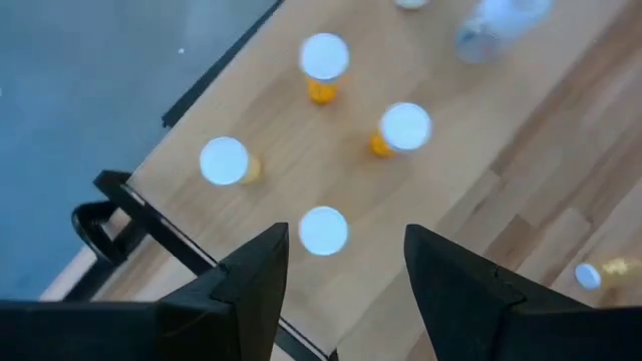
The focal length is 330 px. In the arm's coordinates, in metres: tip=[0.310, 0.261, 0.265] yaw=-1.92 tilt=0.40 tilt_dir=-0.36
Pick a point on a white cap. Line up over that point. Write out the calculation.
White cap: pixel (322, 225)
Where the gripper would land: (341, 225)
Offset right in the picture ~ -0.011 m
Offset up in the picture ~ 0.000 m
Picture right, in the arm's axes = (cos(yaw), sin(yaw)) = (cos(-1.92), sin(-1.92)) = (-0.342, -0.940)
Picture up, in the arm's axes = (-sin(yaw), cos(yaw)) = (0.940, -0.342)
Move = offset right * picture right + offset up * picture up = -0.011 * (-0.342, -0.940) + 0.000 * (0.940, -0.342) = (0.004, 0.010) m
Target = tip + move = (0.310, 0.261) + (0.004, 0.010) = (0.314, 0.271) m
Distance to move = sqrt(0.004**2 + 0.010**2) = 0.011 m
Lined up already (within 0.02 m)? 0.011 < 0.02, so yes
